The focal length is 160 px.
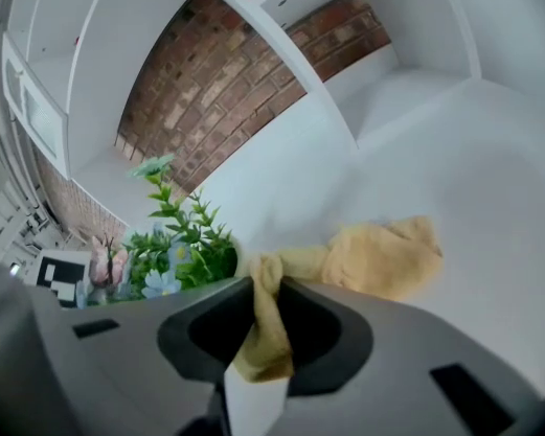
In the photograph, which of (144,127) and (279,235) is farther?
(144,127)

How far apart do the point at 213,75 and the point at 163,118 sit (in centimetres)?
27.1

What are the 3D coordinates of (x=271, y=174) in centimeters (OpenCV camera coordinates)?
(-0.2, -11.3, 39.7)

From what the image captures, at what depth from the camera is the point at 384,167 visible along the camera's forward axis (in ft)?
0.595

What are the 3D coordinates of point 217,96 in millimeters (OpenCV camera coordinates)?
(-182, -399, 414)

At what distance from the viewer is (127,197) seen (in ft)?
1.607

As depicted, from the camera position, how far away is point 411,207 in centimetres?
13.7

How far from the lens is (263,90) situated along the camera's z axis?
1.314 feet

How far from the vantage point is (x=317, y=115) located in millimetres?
378

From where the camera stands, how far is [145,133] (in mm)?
505

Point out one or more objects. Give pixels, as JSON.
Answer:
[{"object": "yellow cloth", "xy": [376, 257]}]

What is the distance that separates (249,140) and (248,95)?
0.496 feet

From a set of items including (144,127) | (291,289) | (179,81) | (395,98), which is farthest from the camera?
(144,127)

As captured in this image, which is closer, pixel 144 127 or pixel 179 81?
pixel 179 81

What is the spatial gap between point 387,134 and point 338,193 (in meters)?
0.127

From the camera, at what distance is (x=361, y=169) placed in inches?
8.25

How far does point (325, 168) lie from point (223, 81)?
0.439 m

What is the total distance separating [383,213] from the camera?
15.9 cm
